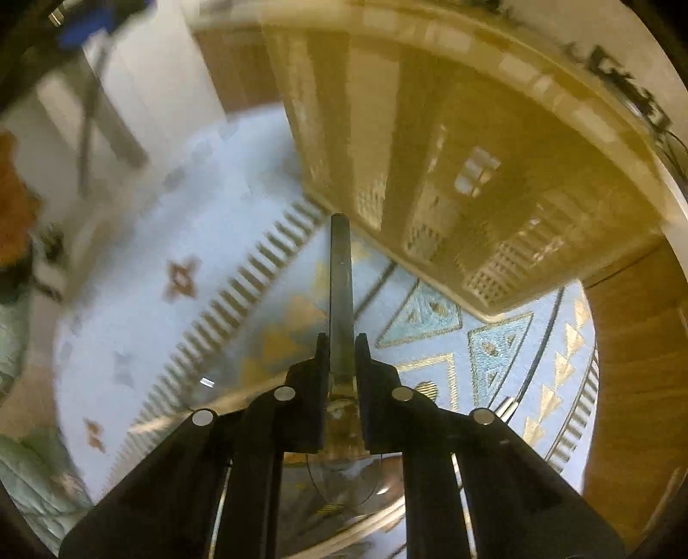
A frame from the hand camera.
(1) From the surface at (207,480), how far is the surface at (344,397) in centimeters?
Solution: around 10.3 cm
(2) How far into the scene is the light blue patterned mat at (430,310), counting from the camera in centimeters? (Use 'not visible' if it's out of view.)
Solution: around 16.8 cm
(3) Compute the depth of the surface at (508,181) in camera coordinates. I need it in centimeters.
Solution: around 6.7 cm
(4) How far into the scene is the yellow basket at (452,172), counting from the camera in centimeters? (Use 'not visible' if it's out of view.)
Solution: around 8.3 cm
